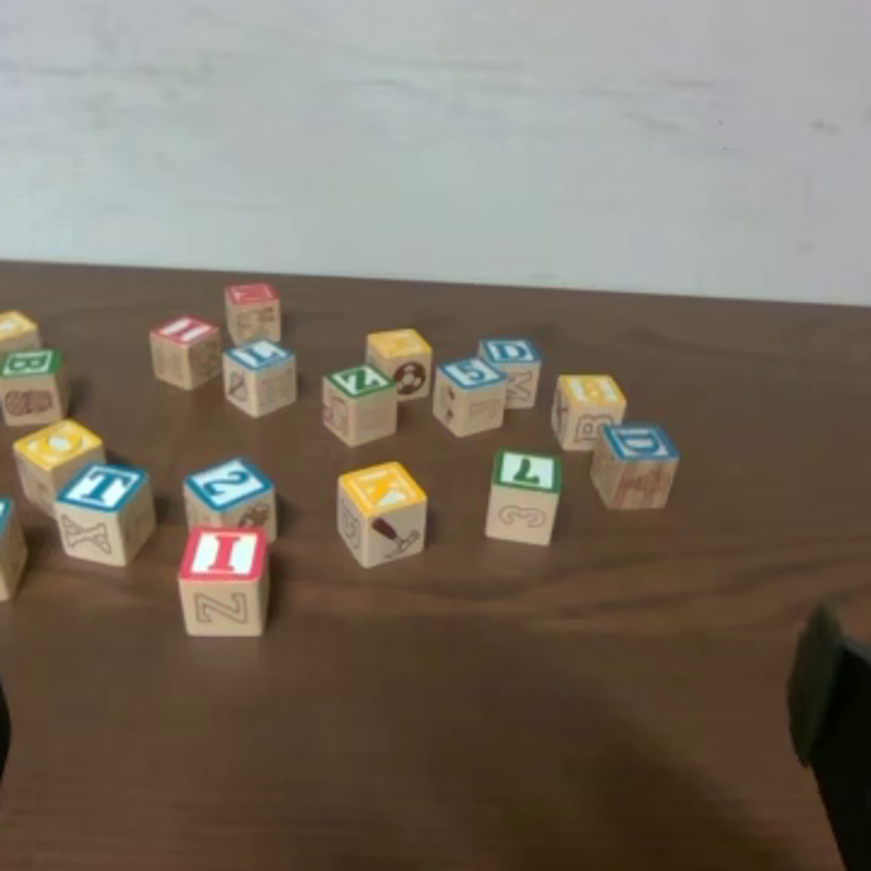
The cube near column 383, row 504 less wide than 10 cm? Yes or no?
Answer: yes
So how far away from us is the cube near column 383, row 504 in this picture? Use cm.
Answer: 32.9 cm
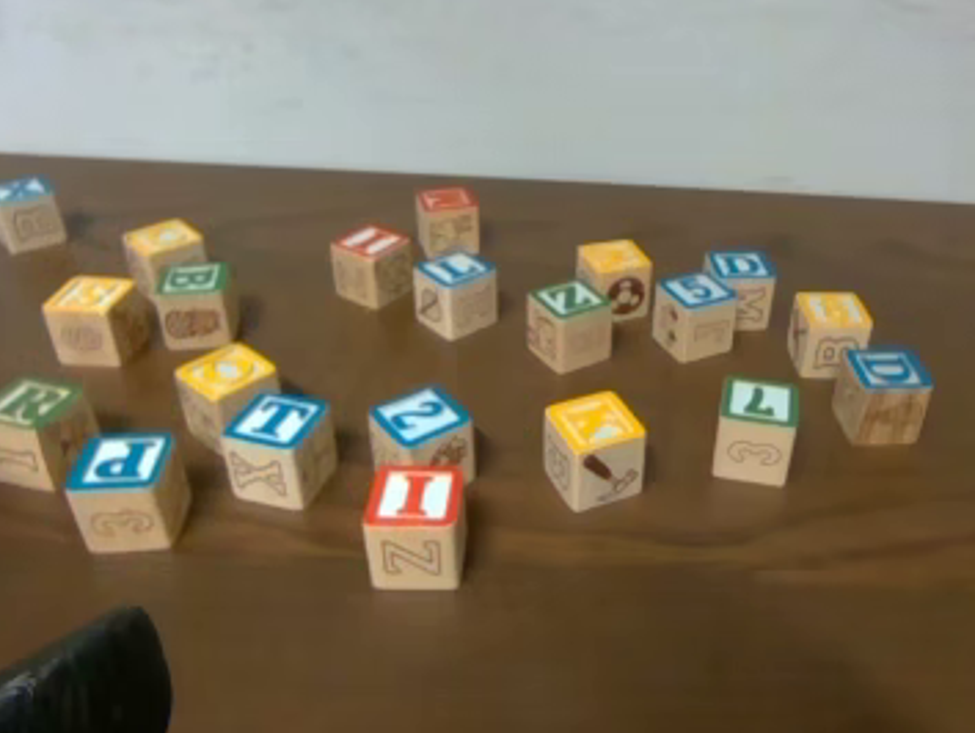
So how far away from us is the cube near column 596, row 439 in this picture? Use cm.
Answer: 32.8 cm
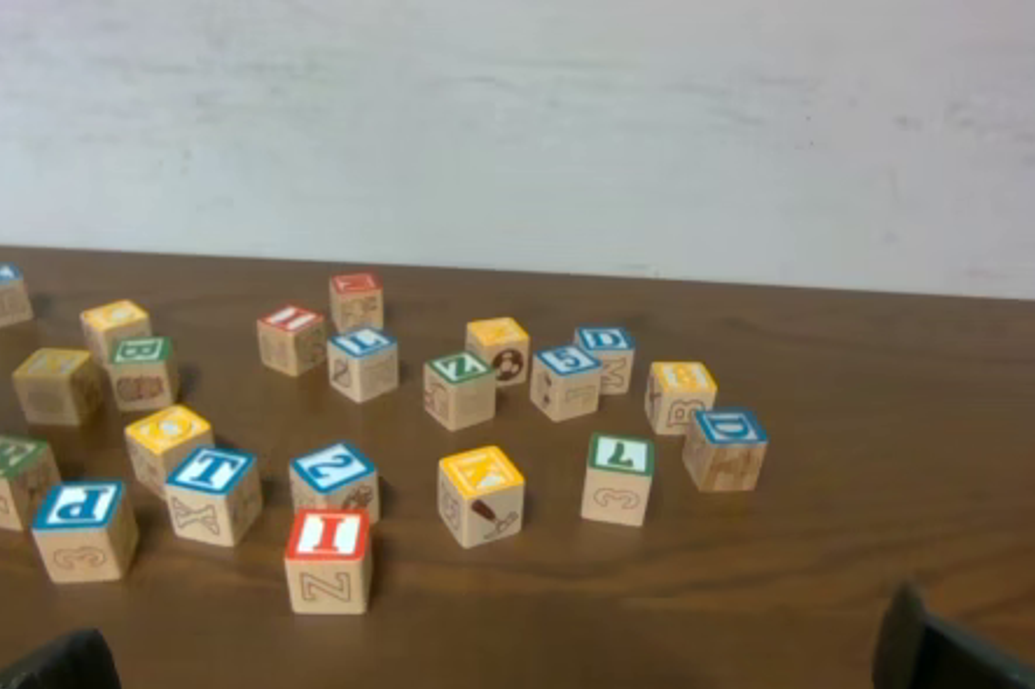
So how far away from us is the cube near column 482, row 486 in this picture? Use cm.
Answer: 32.9 cm
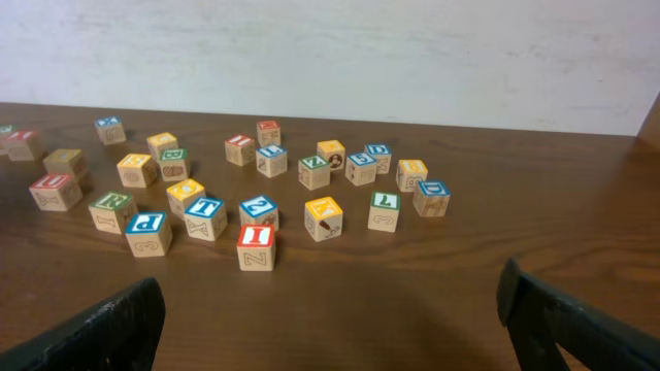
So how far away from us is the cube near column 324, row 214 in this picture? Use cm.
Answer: 32.9 cm
